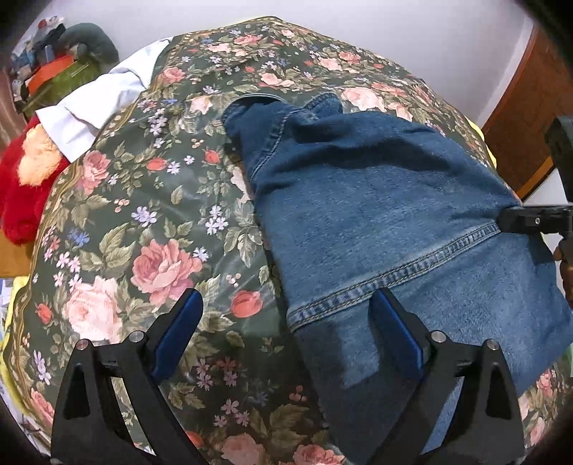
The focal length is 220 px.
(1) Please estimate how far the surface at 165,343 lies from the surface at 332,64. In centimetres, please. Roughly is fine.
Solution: about 57 centimetres
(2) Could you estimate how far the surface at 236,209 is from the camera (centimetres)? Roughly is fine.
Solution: about 22 centimetres
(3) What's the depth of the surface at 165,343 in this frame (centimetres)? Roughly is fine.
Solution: about 7 centimetres
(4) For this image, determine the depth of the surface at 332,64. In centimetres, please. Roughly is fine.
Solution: about 40 centimetres
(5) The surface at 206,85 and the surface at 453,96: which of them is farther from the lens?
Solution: the surface at 453,96
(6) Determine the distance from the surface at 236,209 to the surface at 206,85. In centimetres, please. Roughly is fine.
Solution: about 25 centimetres
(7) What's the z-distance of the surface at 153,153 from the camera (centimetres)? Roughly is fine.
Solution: about 20 centimetres
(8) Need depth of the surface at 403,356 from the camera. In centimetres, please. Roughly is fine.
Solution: about 7 centimetres
